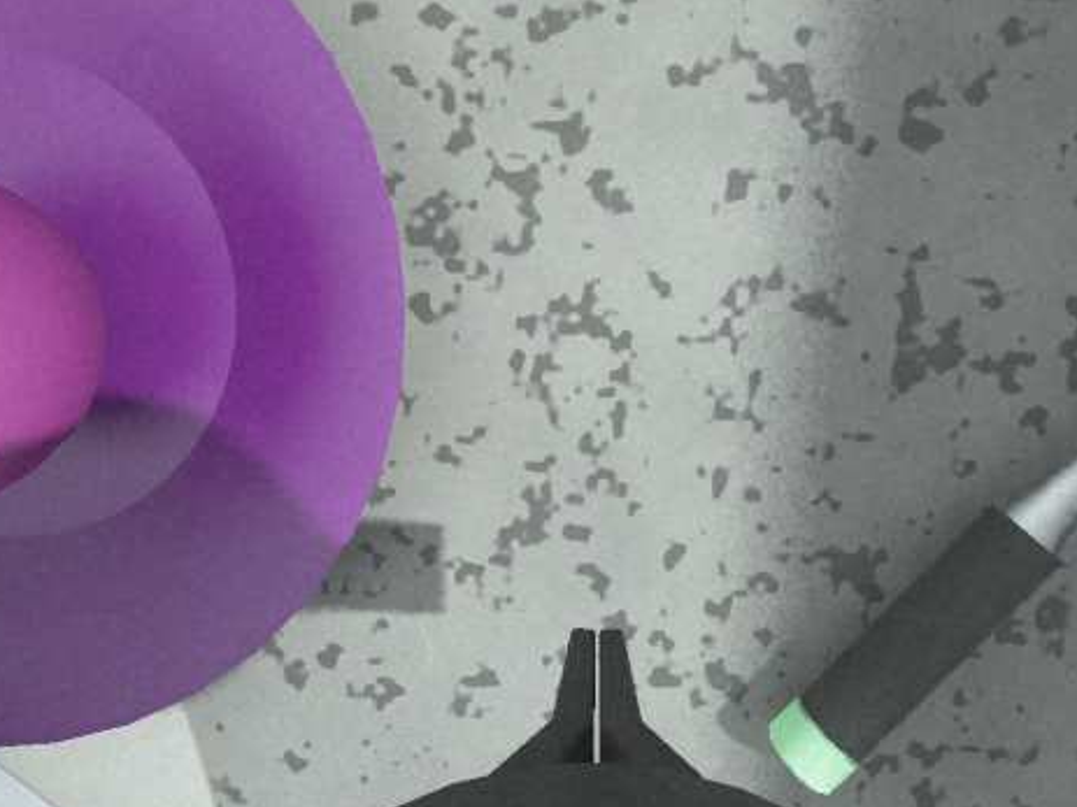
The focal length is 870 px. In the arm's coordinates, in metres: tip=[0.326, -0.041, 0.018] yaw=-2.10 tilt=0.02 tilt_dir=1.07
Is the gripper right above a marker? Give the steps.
Marker: pixel (945, 615)
Where the gripper would land: (600, 578)
Gap right in the image ≈ 0.074 m
Gap up in the image ≈ 0.000 m
Image right, in the arm's axes = (cos(yaw), sin(yaw)) = (cos(-2.10), sin(-2.10)) = (-0.505, -0.863)
Image up, in the arm's axes = (-sin(yaw), cos(yaw)) = (0.863, -0.505)
Move = gap right · image right + gap up · image up = 0.074 · (-0.505, -0.863) + 0.000 · (0.863, -0.505) = (-0.037, -0.064) m
New position = tip + move = (0.326, -0.041) + (-0.037, -0.064) = (0.289, -0.105) m
Length of the move = √((-0.037)² + (-0.064)²) = 0.074 m
Lined up (within 0.02 m)? 0.074 ≥ 0.02, so no
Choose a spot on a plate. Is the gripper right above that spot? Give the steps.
Plate: pixel (196, 268)
Where the gripper would land: (600, 578)
Gap right in the image ≈ -0.090 m
Gap up in the image ≈ 0.073 m
Image right, in the arm's axes = (cos(yaw), sin(yaw)) = (cos(-2.10), sin(-2.10)) = (-0.505, -0.863)
Image up, in the arm's axes = (-sin(yaw), cos(yaw)) = (0.863, -0.505)
Move = gap right · image right + gap up · image up = -0.090 · (-0.505, -0.863) + 0.073 · (0.863, -0.505) = (0.108, 0.041) m
New position = tip + move = (0.326, -0.041) + (0.108, 0.041) = (0.434, 0.000) m
Length of the move = √(0.108² + 0.041²) = 0.116 m
Lined up (within 0.02 m)? 0.116 ≥ 0.02, so no
